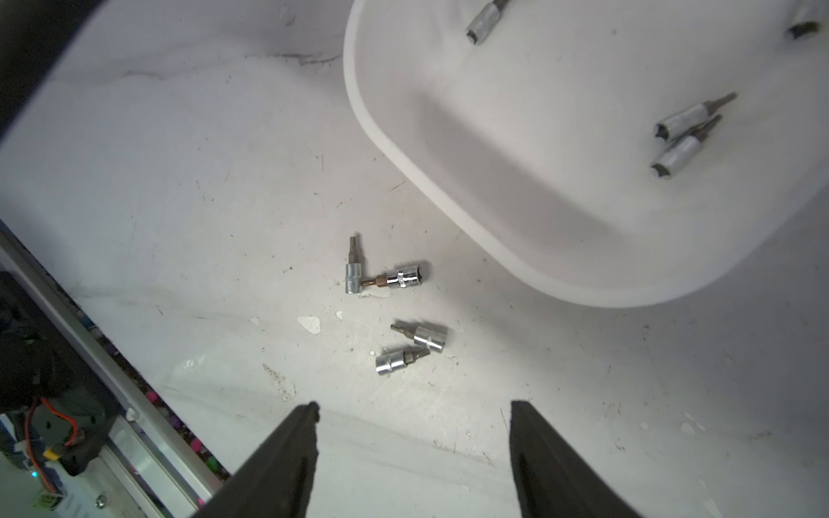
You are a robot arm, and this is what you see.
**Question:** In the wrist-mounted camera's frame, is an up or a down shift needed to point at the storage box at 470,171?
a. up
b. down
**Answer:** a

**Question:** If the hand keeps moving straight where it points, how far until the fingertips are level with the storage box at 470,171?
a. 48.4 cm
b. 23.1 cm
c. 11.1 cm
**Answer:** c

**Question:** Tell me the sideways distance I'd have to cover to line up with the storage box at 470,171.
a. left: 3.4 cm
b. right: 3.4 cm
**Answer:** b

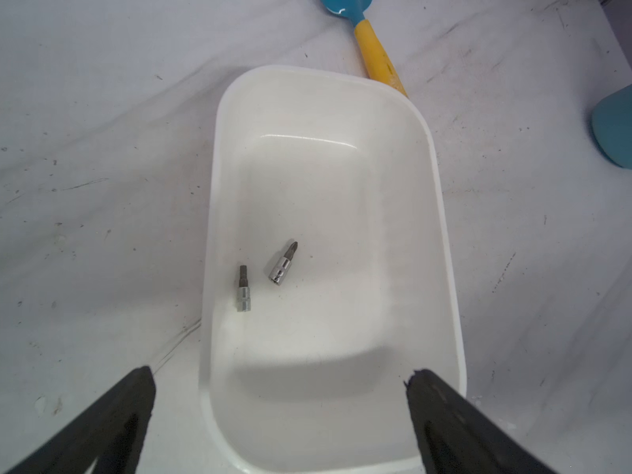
**Question:** In the wrist-mounted camera's frame, is an up or a down shift needed to point at the garden fork at 380,53?
a. up
b. down
**Answer:** a

**Question:** If the hand keeps moving straight where it points, how far until the fingertips are level with the storage box at 416,247?
a. 45.7 cm
b. 88.0 cm
c. 12.3 cm
d. 23.7 cm
**Answer:** c

**Question:** Tell me the sideways distance I'd have to cover to line up with the garden fork at 380,53.
a. right: 10.0 cm
b. left: 10.0 cm
**Answer:** a

